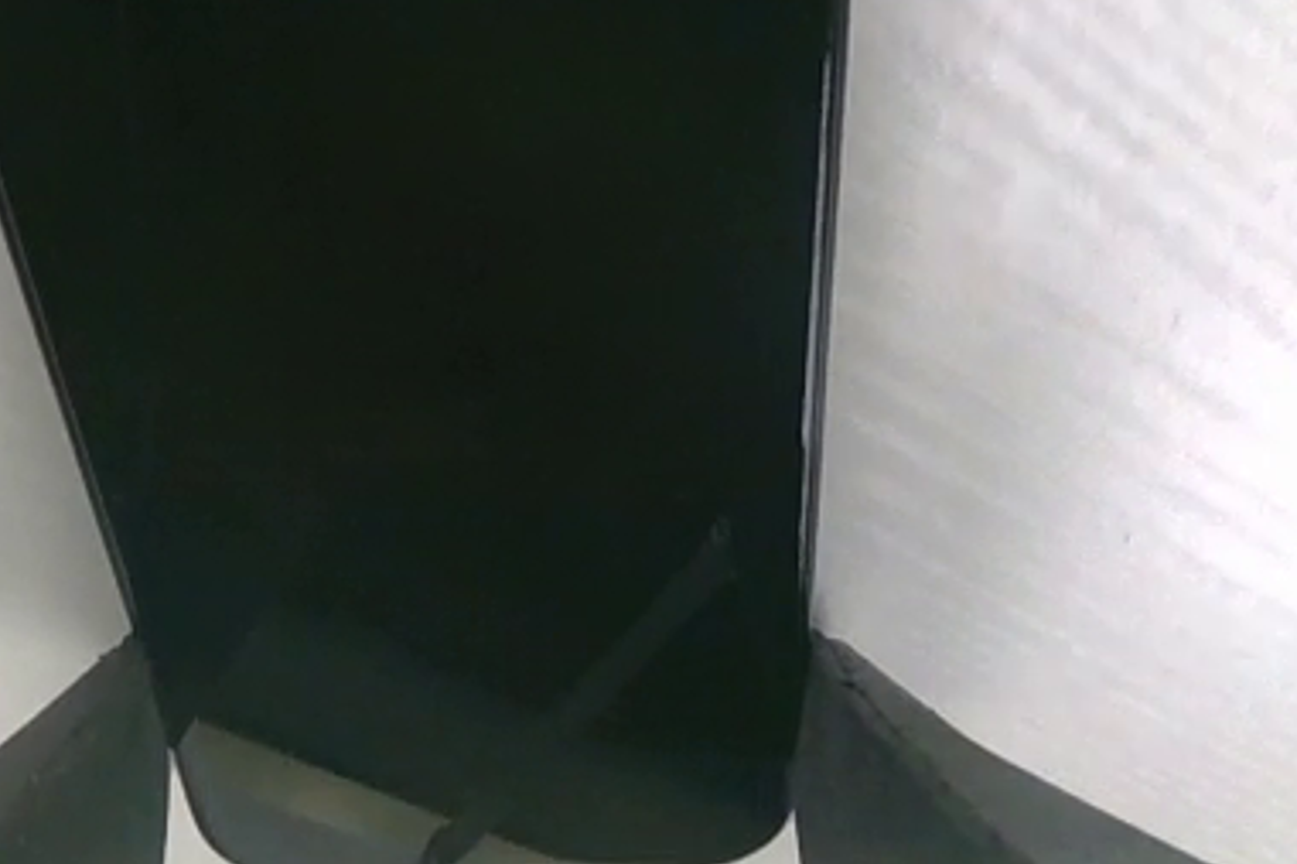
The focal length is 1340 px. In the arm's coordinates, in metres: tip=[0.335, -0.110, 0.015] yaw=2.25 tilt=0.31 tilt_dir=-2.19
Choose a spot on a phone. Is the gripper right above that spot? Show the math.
Phone: pixel (431, 223)
Where the gripper would land: (490, 670)
Gap right in the image ≈ -0.004 m
Gap up in the image ≈ 0.054 m
Image right, in the arm's axes = (cos(yaw), sin(yaw)) = (cos(2.25), sin(2.25)) = (-0.628, 0.778)
Image up, in the arm's axes = (-sin(yaw), cos(yaw)) = (-0.778, -0.628)
Move = gap right × image right + gap up × image up = -0.004 × (-0.628, 0.778) + 0.054 × (-0.778, -0.628) = (-0.040, -0.037) m
Goal = tip + move = (0.335, -0.110) + (-0.040, -0.037) = (0.295, -0.147) m
Length of the move = √((-0.040)² + (-0.037)²) = 0.054 m
Lined up (within 0.02 m)? 0.054 ≥ 0.02, so no
